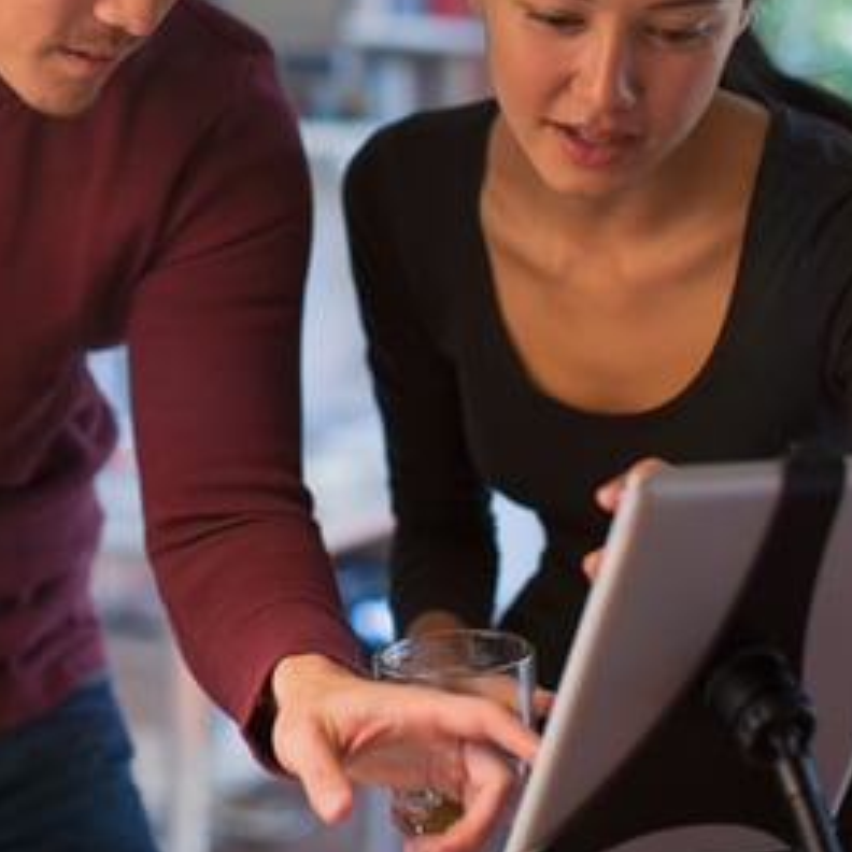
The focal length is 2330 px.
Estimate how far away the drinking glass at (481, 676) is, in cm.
118.3
